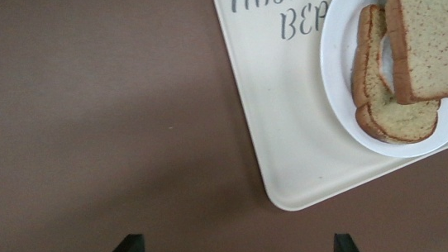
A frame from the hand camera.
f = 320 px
Q: gripper to the top slice @ x=433, y=29: go left or go right? Tell me briefly.
A: Compared with the jaws, the top slice @ x=433, y=29 is off to the right.
Q: gripper to the plate @ x=340, y=66: go left or go right? Tell me briefly.
A: Compared with the jaws, the plate @ x=340, y=66 is off to the right.
Q: Is the plate @ x=340, y=66 still farther away than 50 cm along the line the tool tip is pointing?
A: No.
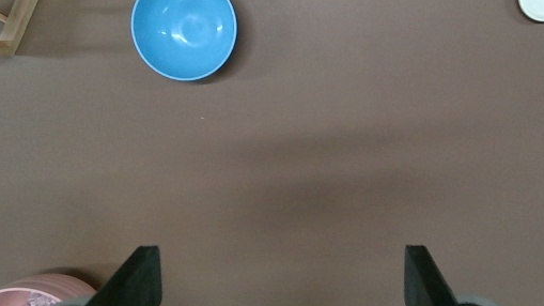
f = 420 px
Q: gripper to the blue bowl @ x=185, y=26: go left or go right? Tell me briefly.
A: Compared with the jaws, the blue bowl @ x=185, y=26 is off to the left.
Q: Is the blue bowl @ x=185, y=26 still farther away than 60 cm along the line the tool tip is pointing?
A: No.
